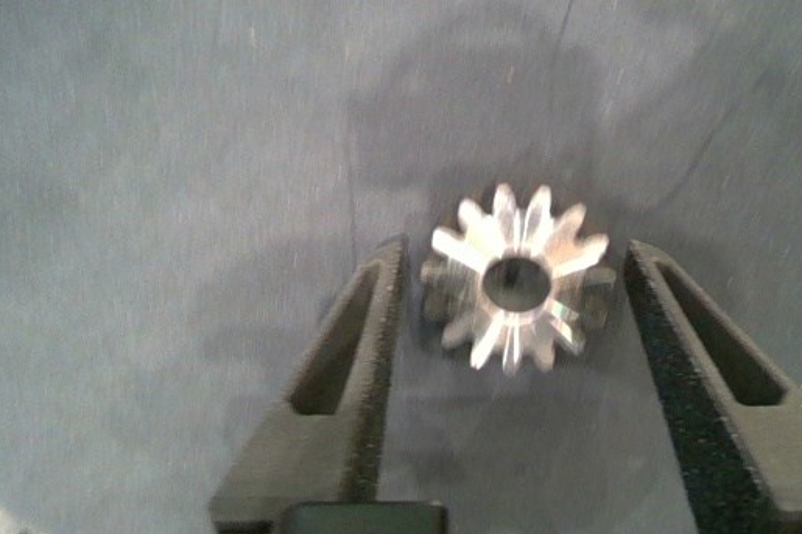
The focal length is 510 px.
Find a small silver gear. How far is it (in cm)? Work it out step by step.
Position in the image: (497, 295)
Endpoints: (495, 197), (549, 368)
Size in the image = sqrt((549 - 495)^2 + (368 - 197)^2) = 179 px
True size ≈ 4.2 cm
Depth = focal length * true size / size in the image = 510 * 4.2 / 179 = 12.0 cm
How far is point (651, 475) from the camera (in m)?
0.152
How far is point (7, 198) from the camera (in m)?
0.137
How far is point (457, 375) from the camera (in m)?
0.145
